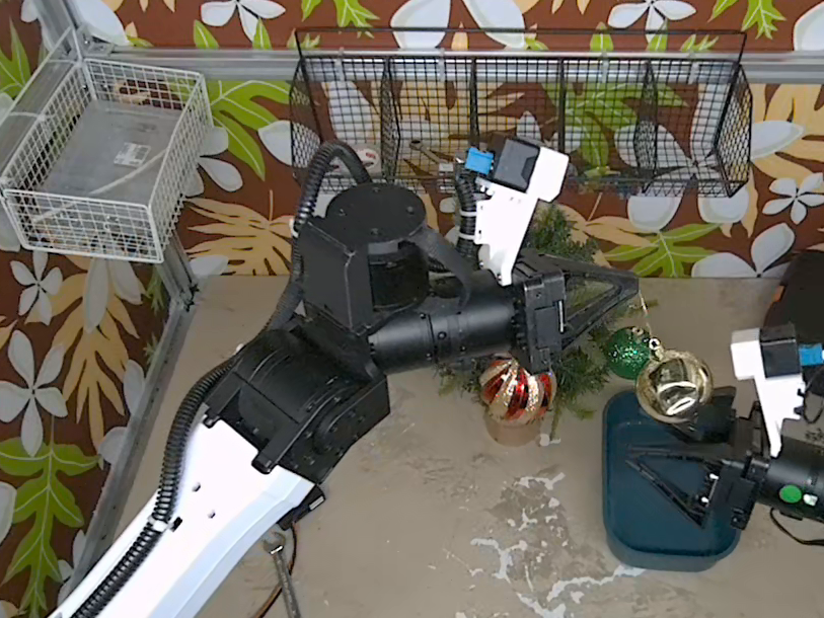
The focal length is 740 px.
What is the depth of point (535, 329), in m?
0.466
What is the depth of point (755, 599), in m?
0.909
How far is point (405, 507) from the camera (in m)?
0.991
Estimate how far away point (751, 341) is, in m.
0.541
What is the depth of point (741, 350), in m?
0.544
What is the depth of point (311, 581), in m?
0.924
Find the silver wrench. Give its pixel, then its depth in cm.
(274, 543), 94.1 cm
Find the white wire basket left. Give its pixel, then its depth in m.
(103, 158), 0.874 m
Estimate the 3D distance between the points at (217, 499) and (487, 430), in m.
0.660
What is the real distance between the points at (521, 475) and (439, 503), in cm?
11.7
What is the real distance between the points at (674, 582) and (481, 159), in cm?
64.0
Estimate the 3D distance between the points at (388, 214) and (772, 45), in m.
0.728
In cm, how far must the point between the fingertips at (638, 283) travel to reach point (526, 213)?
10.4
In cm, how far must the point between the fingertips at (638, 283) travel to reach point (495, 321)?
11.5
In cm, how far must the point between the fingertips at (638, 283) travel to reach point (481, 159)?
14.4
